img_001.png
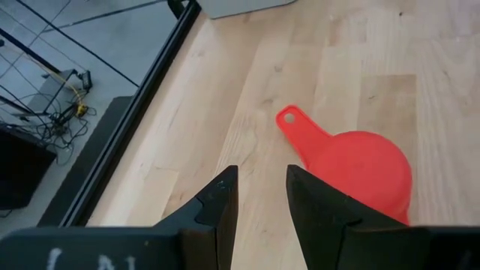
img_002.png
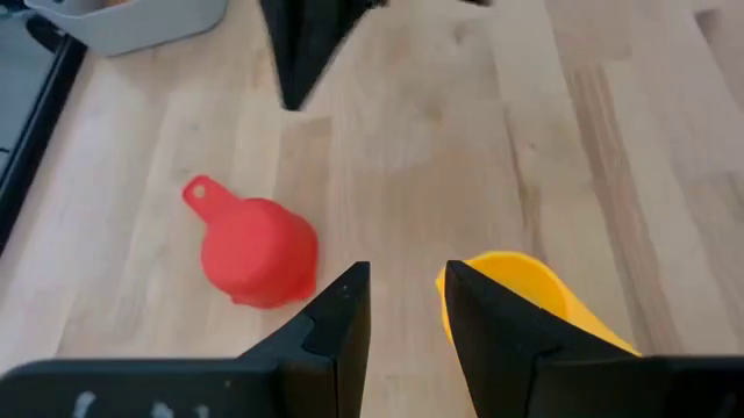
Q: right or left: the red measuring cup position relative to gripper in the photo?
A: left
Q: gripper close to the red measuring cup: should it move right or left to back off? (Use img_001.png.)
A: left
